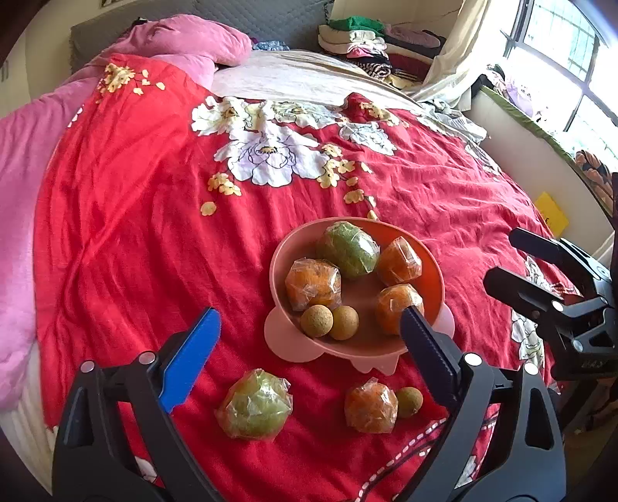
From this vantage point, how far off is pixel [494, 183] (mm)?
In camera coordinates, pixel [494, 183] has a depth of 365 mm.
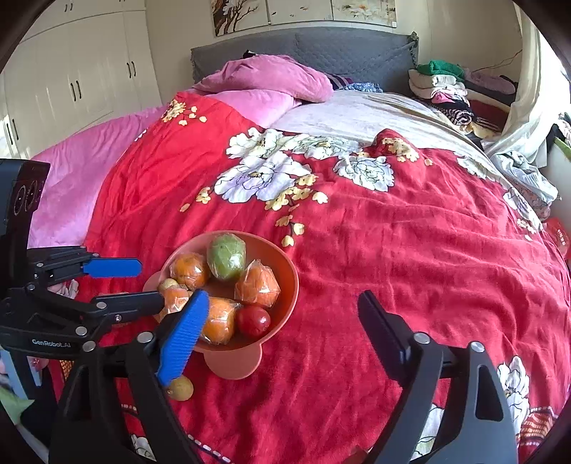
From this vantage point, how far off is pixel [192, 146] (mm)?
In camera coordinates, pixel [192, 146] has a depth of 391 mm.
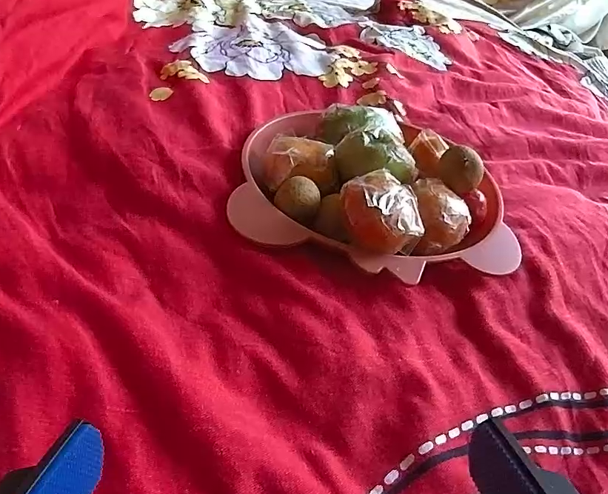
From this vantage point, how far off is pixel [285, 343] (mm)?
In camera coordinates, pixel [285, 343] has a depth of 188 mm.
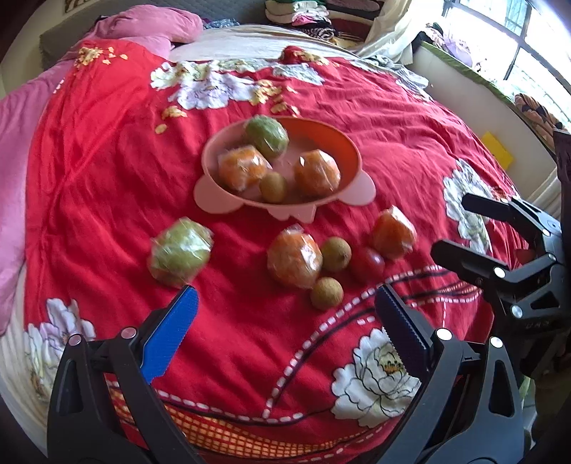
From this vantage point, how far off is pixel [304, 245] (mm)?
In camera coordinates, pixel [304, 245] has a depth of 147 mm.
